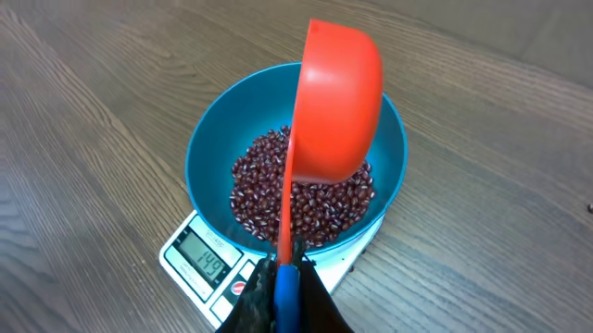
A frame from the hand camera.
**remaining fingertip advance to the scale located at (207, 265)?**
5.8 in

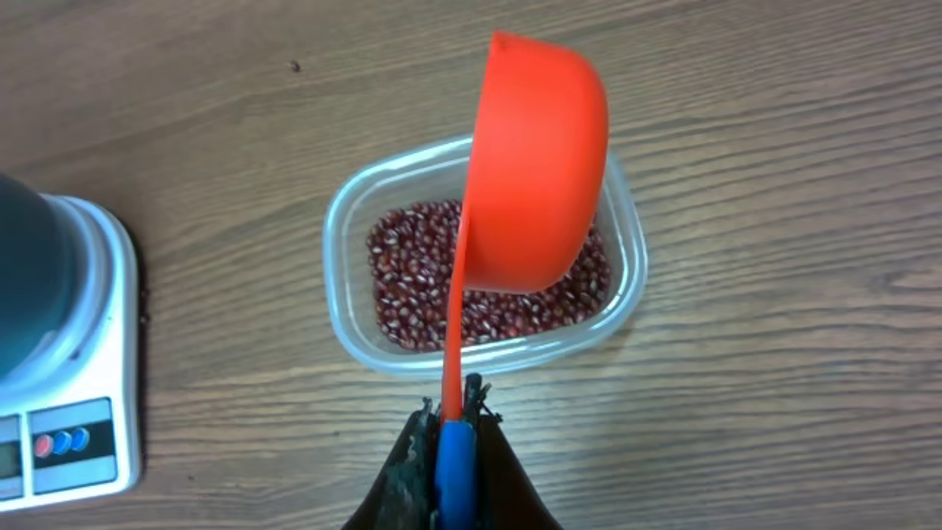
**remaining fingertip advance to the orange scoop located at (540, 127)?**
1.4 in

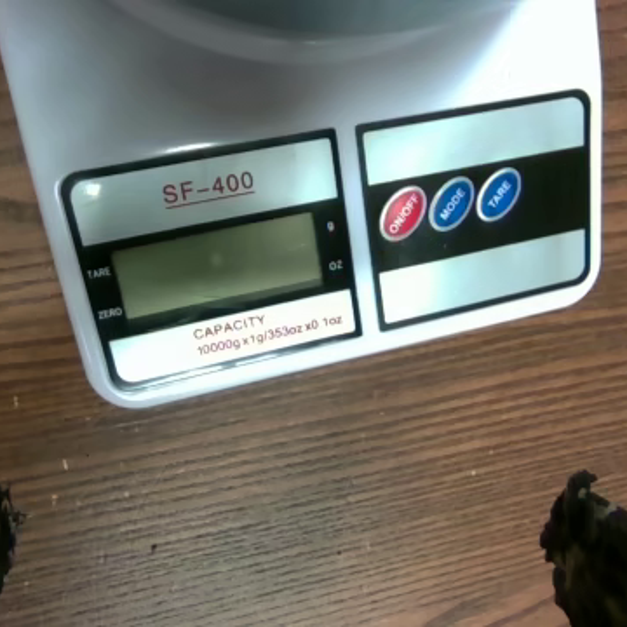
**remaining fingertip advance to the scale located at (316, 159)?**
3.0 in

